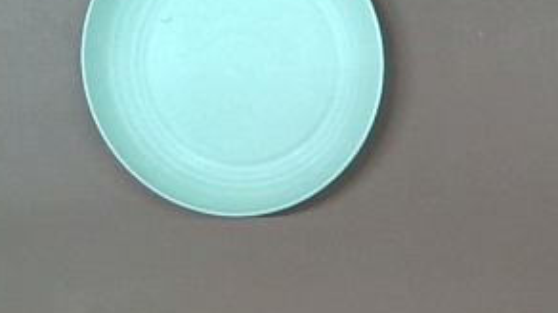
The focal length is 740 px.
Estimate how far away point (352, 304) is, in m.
0.597
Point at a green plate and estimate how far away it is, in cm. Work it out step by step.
Position in the image: (232, 42)
Edges: (83, 60), (383, 60)
Size in pixels = 383 − 83 = 300 px
Real size ≈ 22.8 cm
Depth = focal length × real size / size in pixels = 740 × 22.8 / 300 = 56.2 cm
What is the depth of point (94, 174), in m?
0.593
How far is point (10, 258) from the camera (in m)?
0.609
